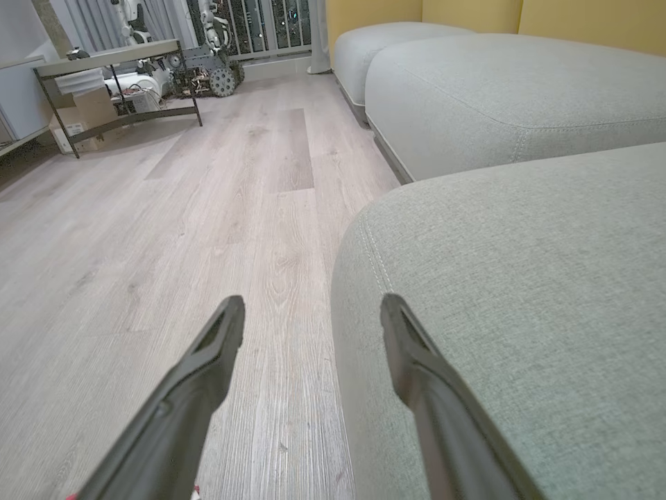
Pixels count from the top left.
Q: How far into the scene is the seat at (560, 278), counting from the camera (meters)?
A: About 0.230 meters from the camera.
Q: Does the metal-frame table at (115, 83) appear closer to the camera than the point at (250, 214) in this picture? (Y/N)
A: N
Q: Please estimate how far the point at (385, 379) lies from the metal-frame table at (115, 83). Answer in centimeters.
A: 265.1 centimeters or so.
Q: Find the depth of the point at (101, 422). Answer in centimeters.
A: It's about 55.8 centimeters away.
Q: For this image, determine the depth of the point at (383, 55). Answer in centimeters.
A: The depth is 130.6 centimeters.
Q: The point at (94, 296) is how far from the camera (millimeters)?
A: Depth: 835 millimeters.
